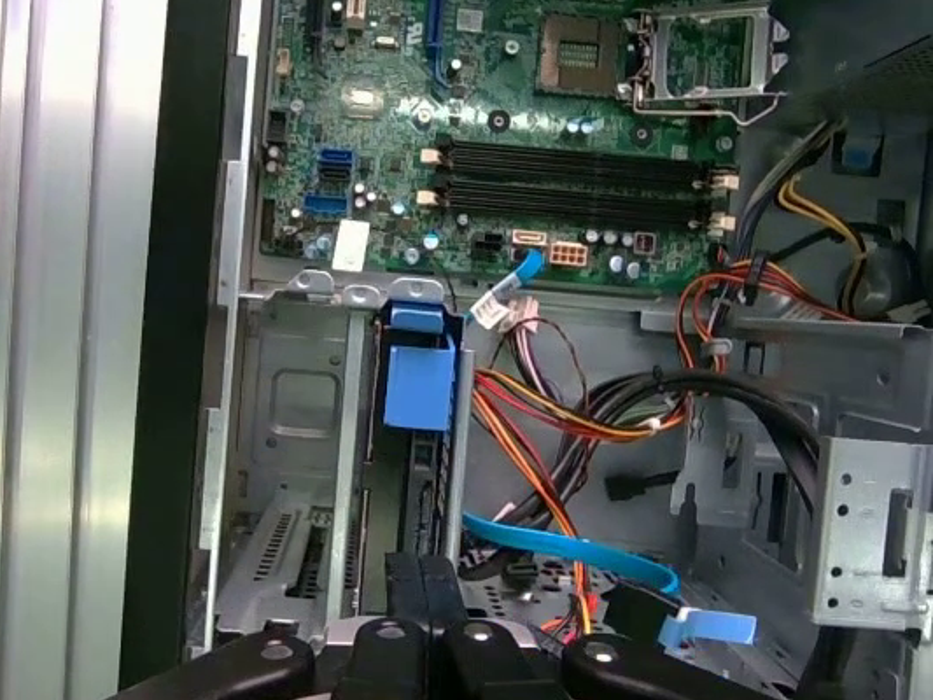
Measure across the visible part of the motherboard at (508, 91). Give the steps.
True size ≈ 24.4 cm
Opposite edges: (268, 91), (762, 91)
Size in the image = 762 - 268 = 494 px
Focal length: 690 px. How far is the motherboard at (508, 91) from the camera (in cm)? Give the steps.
Depth = focal length · true size / size in the image = 690 · 24.4 / 494 = 34.1 cm
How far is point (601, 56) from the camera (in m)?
0.35
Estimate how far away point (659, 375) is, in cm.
31.8
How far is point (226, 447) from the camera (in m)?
0.21
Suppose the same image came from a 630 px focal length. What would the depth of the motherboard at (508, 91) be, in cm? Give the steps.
Depth = focal length · true size / size in the image = 630 · 24.4 / 494 = 31.1 cm
